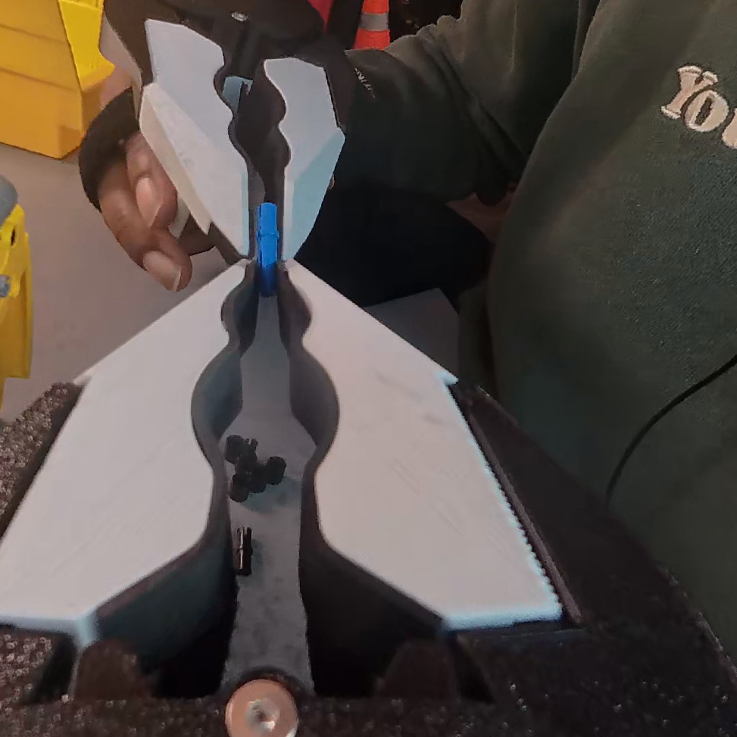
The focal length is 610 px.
Operator: Which of these two is further from the camera: the spot at (374, 244), the spot at (525, 200)?
Robot: The spot at (374, 244)
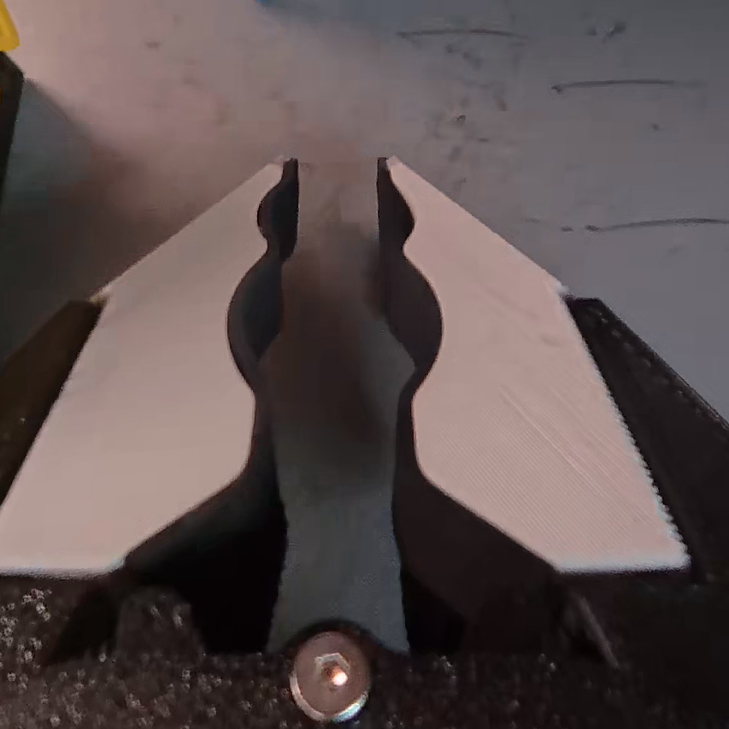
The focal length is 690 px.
Operator: Which of these two is further from the camera: the spot at (174, 453), the spot at (607, 19)?
Robot: The spot at (607, 19)
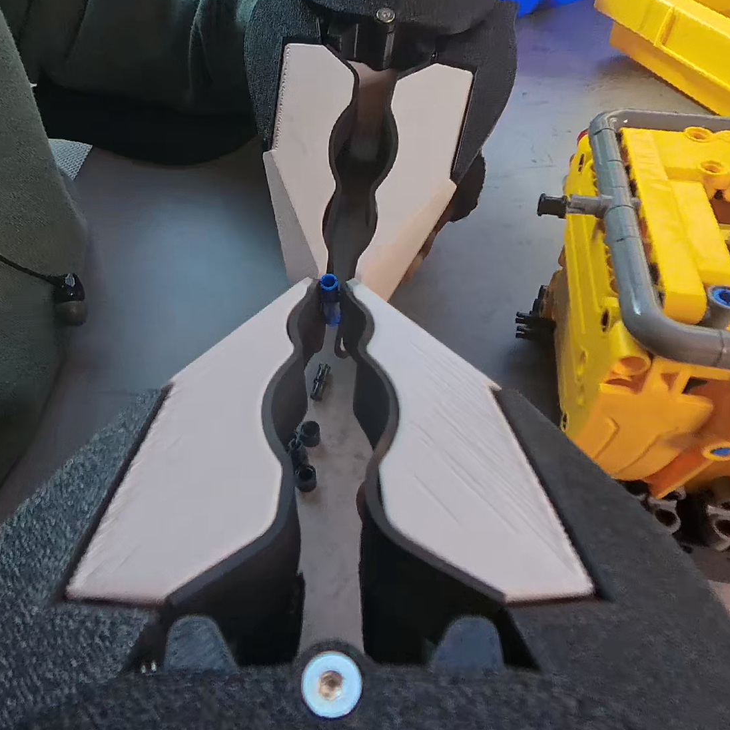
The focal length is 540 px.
Operator: Which of these two is further from the camera: the spot at (489, 79), the spot at (609, 45)?
Robot: The spot at (609, 45)
